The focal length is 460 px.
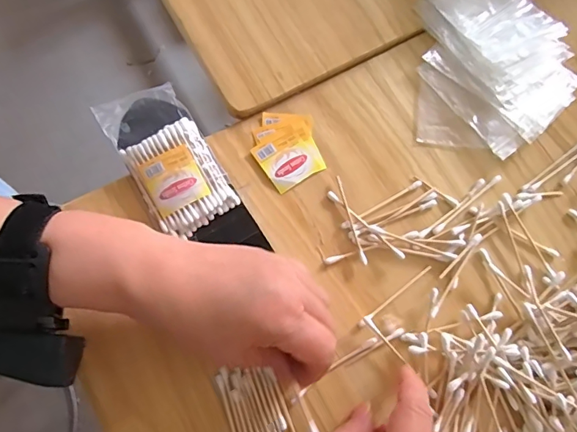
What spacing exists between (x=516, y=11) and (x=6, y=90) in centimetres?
95.2

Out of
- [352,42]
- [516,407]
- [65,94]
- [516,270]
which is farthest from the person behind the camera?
[65,94]

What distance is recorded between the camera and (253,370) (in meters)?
0.311

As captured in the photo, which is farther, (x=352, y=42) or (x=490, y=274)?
(x=352, y=42)

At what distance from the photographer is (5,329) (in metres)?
0.249

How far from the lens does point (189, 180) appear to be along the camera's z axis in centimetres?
32.9

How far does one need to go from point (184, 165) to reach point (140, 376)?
5.84 inches

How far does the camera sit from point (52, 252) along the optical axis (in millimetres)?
242

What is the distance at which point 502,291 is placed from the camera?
339 millimetres

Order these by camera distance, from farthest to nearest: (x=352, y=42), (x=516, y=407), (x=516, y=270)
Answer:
(x=352, y=42) > (x=516, y=270) > (x=516, y=407)

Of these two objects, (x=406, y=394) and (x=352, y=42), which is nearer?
(x=406, y=394)

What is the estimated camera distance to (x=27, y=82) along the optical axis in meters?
0.933

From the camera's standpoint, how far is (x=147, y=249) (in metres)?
0.262

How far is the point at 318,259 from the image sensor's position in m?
0.337

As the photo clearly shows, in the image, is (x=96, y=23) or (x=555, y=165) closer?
(x=555, y=165)

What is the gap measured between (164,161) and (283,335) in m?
0.158

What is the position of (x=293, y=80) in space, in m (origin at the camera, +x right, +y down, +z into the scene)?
(0.003, -0.108, 0.367)

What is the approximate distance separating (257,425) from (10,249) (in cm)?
18.8

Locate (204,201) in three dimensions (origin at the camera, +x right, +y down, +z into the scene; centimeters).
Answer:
(-6.0, -1.0, 32.7)

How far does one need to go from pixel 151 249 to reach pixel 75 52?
86.2 centimetres

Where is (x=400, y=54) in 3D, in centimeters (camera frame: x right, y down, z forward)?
(9.2, -13.4, 38.3)

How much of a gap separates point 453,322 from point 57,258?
0.855 ft

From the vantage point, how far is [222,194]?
0.333 meters
